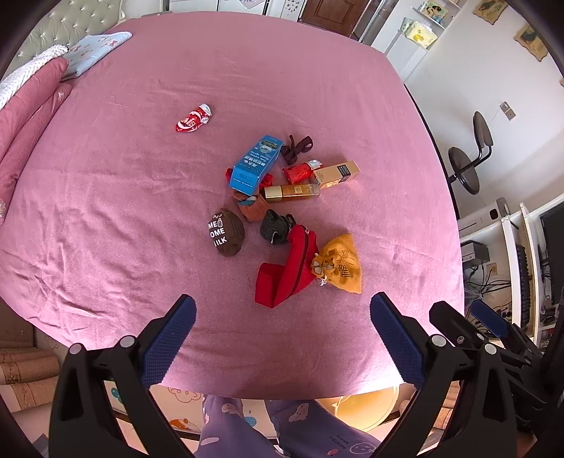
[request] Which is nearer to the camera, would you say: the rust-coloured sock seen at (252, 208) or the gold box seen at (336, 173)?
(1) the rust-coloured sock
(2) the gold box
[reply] 1
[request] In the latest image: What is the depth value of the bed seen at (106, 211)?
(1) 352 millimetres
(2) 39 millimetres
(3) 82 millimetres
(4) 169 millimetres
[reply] 1
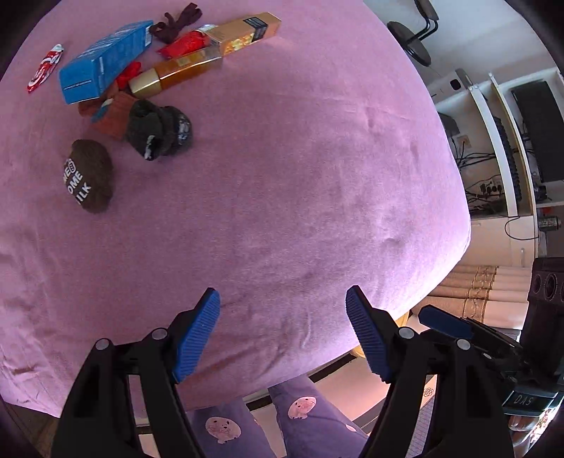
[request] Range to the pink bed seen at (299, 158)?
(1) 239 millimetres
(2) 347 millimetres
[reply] 1
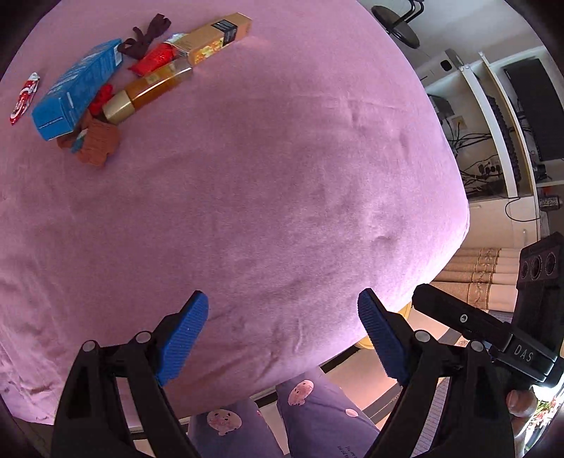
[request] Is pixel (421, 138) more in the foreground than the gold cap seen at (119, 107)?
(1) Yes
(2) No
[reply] 2
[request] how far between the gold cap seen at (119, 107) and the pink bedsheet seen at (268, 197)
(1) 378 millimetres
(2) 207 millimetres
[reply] 2
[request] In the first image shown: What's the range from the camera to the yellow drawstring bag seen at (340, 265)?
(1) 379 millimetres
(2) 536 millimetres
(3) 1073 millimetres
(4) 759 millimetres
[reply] 1
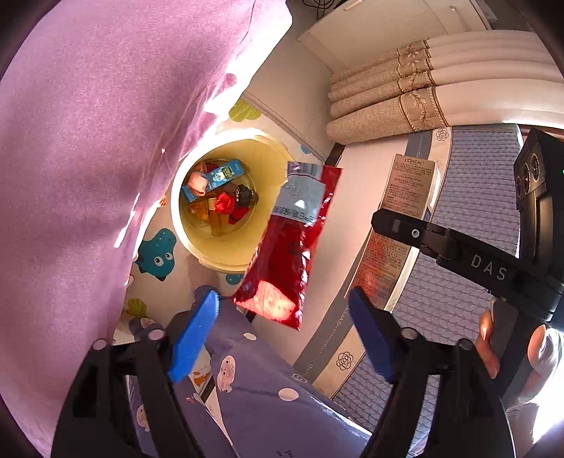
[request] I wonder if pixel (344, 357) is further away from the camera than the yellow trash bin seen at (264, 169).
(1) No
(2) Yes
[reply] 1
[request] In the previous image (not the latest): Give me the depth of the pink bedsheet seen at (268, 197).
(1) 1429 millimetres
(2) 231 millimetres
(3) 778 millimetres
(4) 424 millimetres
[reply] 2
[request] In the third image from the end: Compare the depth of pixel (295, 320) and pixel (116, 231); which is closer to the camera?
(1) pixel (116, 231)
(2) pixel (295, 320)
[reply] 1
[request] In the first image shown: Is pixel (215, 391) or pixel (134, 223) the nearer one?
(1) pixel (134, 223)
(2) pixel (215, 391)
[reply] 2
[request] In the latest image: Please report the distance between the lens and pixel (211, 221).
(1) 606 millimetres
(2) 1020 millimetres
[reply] 1
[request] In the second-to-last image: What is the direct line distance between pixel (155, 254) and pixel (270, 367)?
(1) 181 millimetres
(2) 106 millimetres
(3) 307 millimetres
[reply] 1
